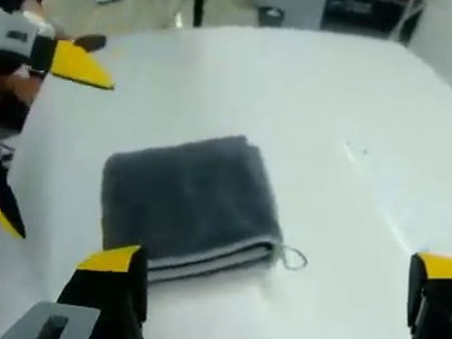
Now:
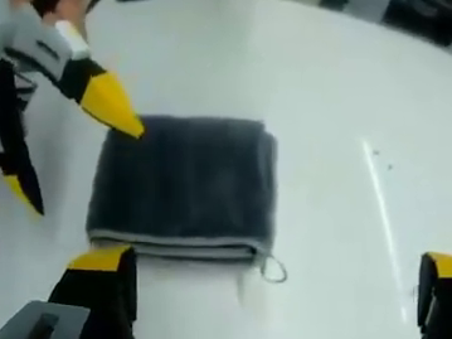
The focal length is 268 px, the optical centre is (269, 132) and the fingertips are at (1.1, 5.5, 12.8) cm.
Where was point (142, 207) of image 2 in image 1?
[155, 232]
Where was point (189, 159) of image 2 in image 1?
[186, 180]
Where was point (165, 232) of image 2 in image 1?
[182, 251]
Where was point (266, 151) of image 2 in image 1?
[254, 159]
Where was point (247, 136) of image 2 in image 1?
[233, 150]
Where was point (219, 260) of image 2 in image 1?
[238, 265]
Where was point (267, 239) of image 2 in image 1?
[278, 234]
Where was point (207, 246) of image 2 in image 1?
[223, 255]
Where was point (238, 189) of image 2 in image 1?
[239, 196]
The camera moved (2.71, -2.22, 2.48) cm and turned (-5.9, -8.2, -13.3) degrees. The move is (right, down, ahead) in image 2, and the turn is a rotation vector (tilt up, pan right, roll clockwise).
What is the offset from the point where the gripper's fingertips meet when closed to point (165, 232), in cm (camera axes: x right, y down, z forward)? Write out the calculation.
Same point in image 1: (182, 251)
Lens distortion: large, but it mostly cancels out here
Corrected for the turn = (182, 251) rotated by (5.9, 8.2, 13.3) degrees = (205, 199)
Parallax in x = 205 - 165 = 40 px
Pixels from centre = 205 - 269 = -64 px
Depth = (focal length * move right - pixels from centre * move ahead) / parallax = (268 * 2.71 - (-64) * 2.48) / 40 = (726.28 - (-158.72)) / 40 = 885 / 40 = 22.1 cm
Right of the camera ~ -9.6 cm
Down from the camera ~ 9.2 cm
Offset = (right, down, depth) - fingertips = (-9.6, 9.2, 22.1) - (1.1, 5.5, 12.8) = (-10.7, 3.7, 9.3) cm
Between the fingers? no
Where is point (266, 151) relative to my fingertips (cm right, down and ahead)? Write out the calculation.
Same point in image 1: (254, 159)
Lens distortion: small
Corrected for the turn = (254, 159) rotated by (5.9, 8.2, 13.3) degrees = (289, 132)
Parallax in x = 289 - 266 = 23 px
Pixels from centre = 289 - 269 = 20 px
Depth = (focal length * move right - pixels from centre * move ahead) / parallax = (268 * 2.71 - 20 * 2.48) / 23 = (726.28 - 49.6) / 23 = 676.68 / 23 = 29.4 cm
Right of the camera = (x - centre x) * depth / focal length = (266 - 269) * 29.4 / 268 = -0.3 cm
Down from the camera = (y - centre y) * depth / focal length = (151 - 132) * 29.4 / 268 = 2.1 cm
Offset = (right, down, depth) - fingertips = (-0.3, 2.1, 29.4) - (1.1, 5.5, 12.8) = (-1.4, -3.4, 16.6) cm
Between the fingers? no
